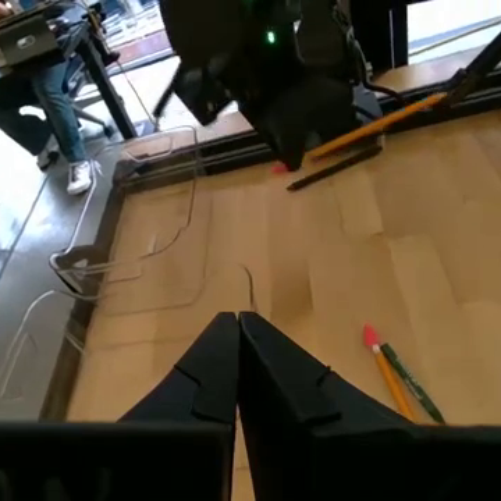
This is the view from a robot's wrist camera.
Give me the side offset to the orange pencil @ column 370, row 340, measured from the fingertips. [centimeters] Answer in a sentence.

The TCP must translate sideways to align with the orange pencil @ column 370, row 340, by 16.1 cm to the right.

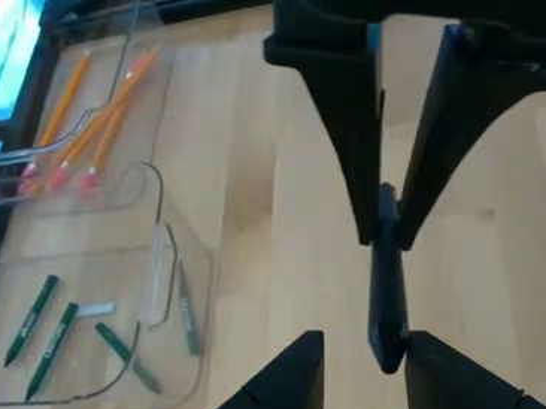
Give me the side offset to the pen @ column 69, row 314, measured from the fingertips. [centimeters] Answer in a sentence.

The TCP must translate sideways to align with the pen @ column 69, row 314, by 23.9 cm to the left.

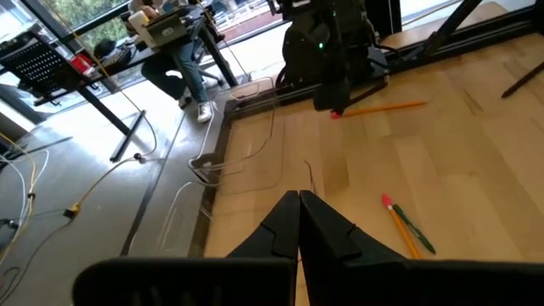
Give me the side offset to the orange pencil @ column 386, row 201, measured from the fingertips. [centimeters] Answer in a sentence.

The TCP must translate sideways to align with the orange pencil @ column 386, row 201, by 17.0 cm to the right.

